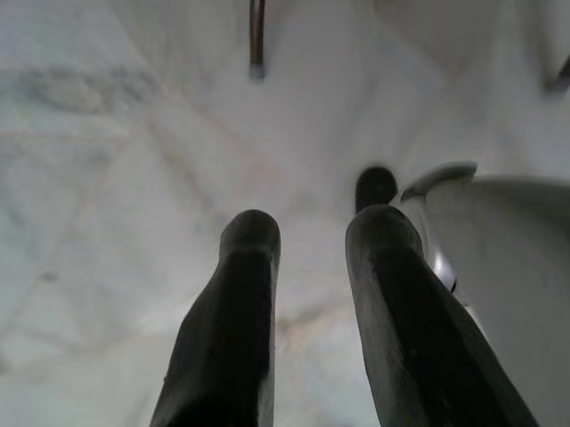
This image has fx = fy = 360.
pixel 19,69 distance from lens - 62.4 centimeters
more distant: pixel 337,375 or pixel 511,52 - pixel 337,375
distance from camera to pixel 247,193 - 61.3 centimeters
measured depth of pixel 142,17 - 59.2 centimeters
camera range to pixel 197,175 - 61.6 centimeters
